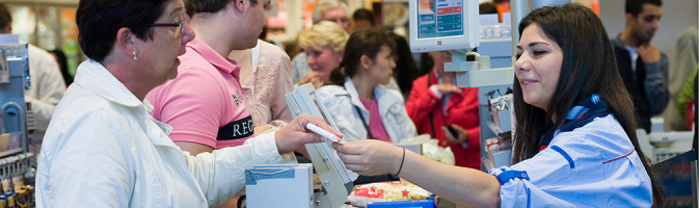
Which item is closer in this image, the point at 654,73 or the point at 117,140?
the point at 117,140

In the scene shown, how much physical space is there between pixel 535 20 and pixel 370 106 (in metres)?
2.45

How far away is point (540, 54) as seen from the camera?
2.36 meters

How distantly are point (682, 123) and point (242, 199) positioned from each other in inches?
186

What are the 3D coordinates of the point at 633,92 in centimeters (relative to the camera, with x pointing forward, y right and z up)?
(544, 204, 9)

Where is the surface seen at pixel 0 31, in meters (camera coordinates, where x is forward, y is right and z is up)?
(5.12, -2.36, 0.49)

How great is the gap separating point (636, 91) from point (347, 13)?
246 cm

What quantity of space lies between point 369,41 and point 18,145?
2197 mm

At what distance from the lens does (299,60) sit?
6055 millimetres

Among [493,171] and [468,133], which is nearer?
[493,171]

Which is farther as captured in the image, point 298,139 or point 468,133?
point 468,133

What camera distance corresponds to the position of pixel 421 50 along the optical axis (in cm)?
273

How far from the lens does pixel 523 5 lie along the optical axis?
297 centimetres

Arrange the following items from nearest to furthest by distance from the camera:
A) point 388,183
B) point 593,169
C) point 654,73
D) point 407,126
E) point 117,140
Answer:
1. point 117,140
2. point 593,169
3. point 388,183
4. point 407,126
5. point 654,73

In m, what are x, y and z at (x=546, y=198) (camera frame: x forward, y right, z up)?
(2.14, 0.56, -0.27)

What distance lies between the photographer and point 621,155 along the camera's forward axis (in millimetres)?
2213

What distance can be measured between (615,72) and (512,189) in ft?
1.88

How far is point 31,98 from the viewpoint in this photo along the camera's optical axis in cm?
516

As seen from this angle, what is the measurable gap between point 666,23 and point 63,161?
18.0 feet

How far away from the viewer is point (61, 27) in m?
9.02

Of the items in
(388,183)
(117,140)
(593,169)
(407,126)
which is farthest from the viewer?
(407,126)

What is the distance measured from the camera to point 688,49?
6012 millimetres

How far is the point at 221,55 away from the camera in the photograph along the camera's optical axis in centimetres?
271
